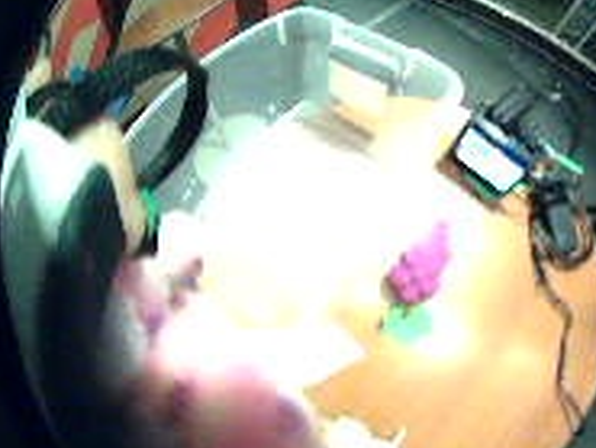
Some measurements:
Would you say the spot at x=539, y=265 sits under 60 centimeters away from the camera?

yes

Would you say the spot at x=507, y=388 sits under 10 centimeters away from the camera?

no

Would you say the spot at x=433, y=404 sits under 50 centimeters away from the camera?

yes

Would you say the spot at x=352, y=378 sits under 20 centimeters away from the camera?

no

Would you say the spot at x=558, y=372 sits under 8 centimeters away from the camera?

no

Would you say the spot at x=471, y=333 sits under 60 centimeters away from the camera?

yes

